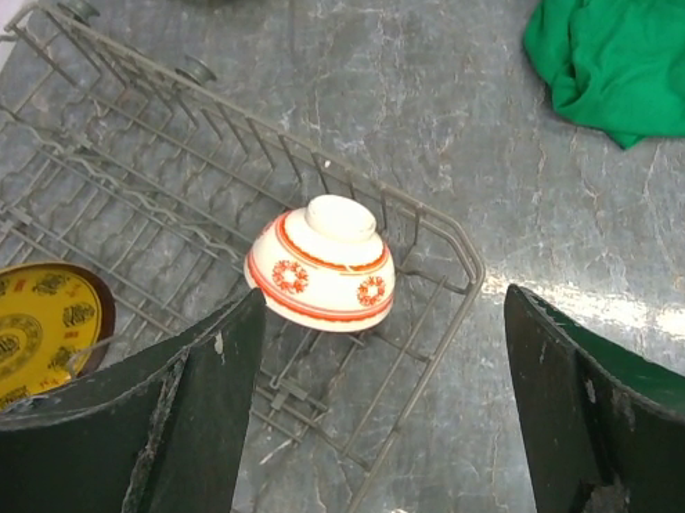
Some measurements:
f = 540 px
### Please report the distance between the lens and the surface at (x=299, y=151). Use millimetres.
497 millimetres

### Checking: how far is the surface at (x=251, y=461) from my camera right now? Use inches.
17.0 inches

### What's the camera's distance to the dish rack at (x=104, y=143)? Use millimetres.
524 millimetres

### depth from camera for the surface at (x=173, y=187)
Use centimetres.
50.3 centimetres

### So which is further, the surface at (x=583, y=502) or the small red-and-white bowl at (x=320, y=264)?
the small red-and-white bowl at (x=320, y=264)

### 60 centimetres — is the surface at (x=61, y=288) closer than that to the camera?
yes

